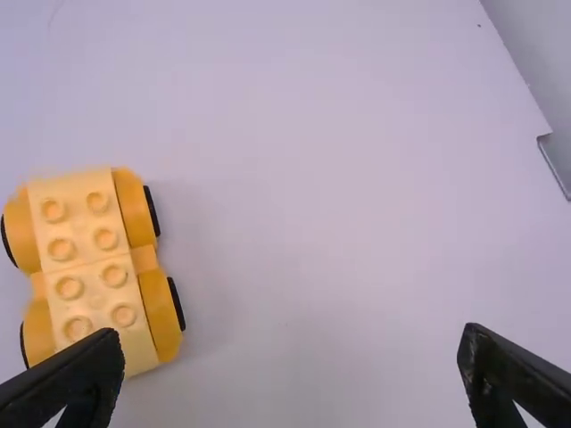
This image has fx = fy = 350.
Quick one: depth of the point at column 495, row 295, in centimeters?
approx. 24.4 cm
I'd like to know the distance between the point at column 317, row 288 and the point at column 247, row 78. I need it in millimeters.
approx. 145 mm
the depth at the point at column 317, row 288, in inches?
approx. 8.1 in
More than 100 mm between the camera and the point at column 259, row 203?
yes
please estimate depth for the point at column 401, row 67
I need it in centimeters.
approx. 28.7 cm
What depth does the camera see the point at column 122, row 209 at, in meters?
approx. 0.147 m
